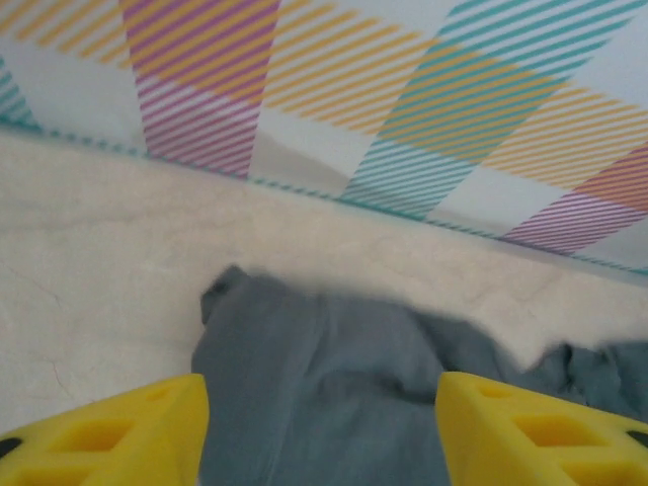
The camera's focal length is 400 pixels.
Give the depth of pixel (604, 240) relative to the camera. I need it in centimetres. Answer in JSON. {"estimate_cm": 39.2}
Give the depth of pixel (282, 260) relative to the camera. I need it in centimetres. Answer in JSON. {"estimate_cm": 32.2}
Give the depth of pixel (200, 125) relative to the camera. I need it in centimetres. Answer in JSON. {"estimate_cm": 30.4}
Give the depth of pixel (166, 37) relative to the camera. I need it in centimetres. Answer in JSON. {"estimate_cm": 23.9}
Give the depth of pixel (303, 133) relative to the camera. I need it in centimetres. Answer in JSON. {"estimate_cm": 30.1}
